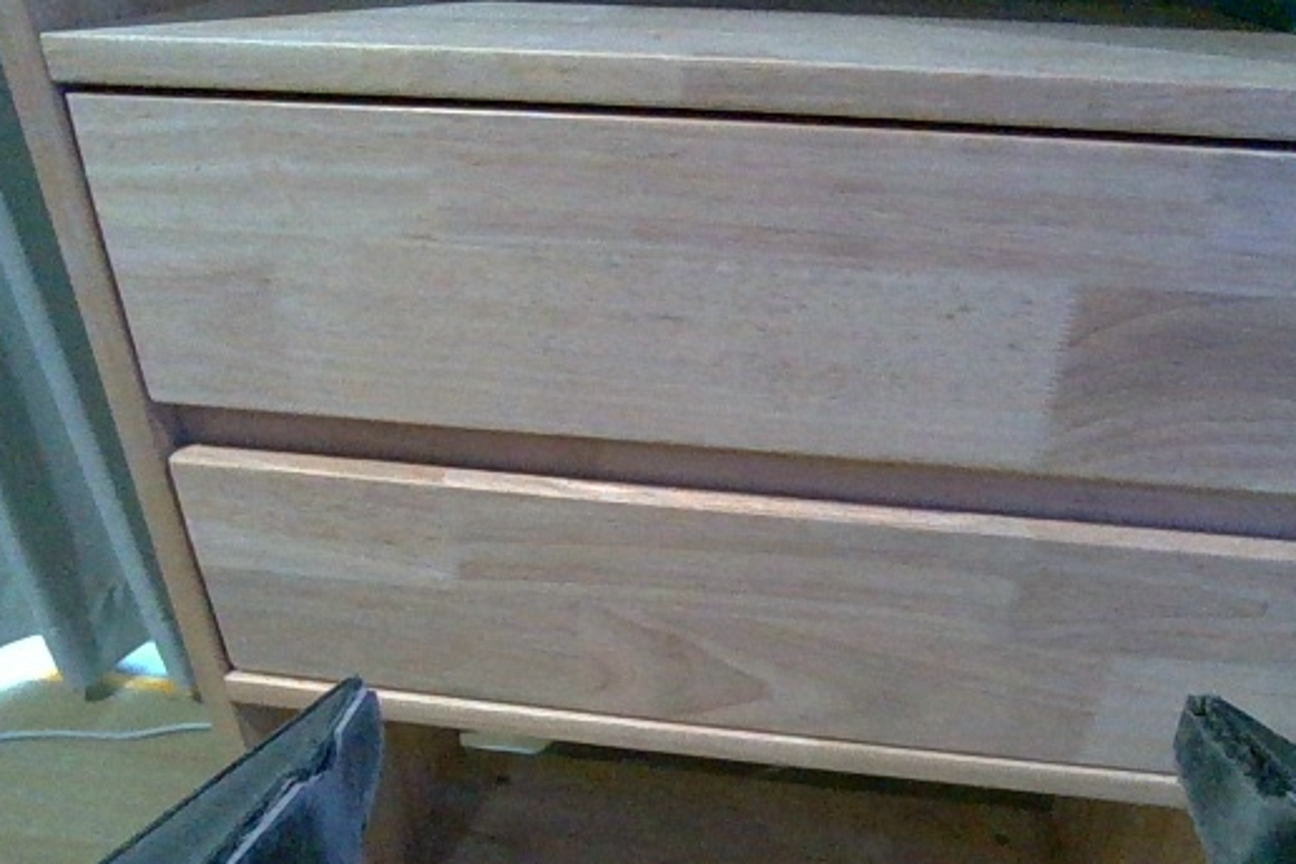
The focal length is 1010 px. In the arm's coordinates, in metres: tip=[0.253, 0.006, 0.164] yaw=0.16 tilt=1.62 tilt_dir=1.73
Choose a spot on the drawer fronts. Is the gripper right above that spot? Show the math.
Drawer fronts: at (737, 275)
Spot straight below the gripper: below the image
Gap right in the image ≈ 0.013 m
Gap up in the image ≈ 0.285 m
Image right, in the arm's axes = (cos(yaw), sin(yaw)) = (cos(0.16), sin(0.16)) = (0.987, 0.159)
Image up, in the arm's axes = (-sin(yaw), cos(yaw)) = (-0.159, 0.987)
Move = gap right × image right + gap up × image up = 0.013 × (0.987, 0.159) + 0.285 × (-0.159, 0.987) = (-0.032, 0.283) m
New position = tip + move = (0.253, 0.006) + (-0.032, 0.283) = (0.221, 0.289) m
Length of the move = √((-0.032)² + 0.283²) = 0.285 m
Lined up (within 0.02 m)? 0.285 ≥ 0.02, so no
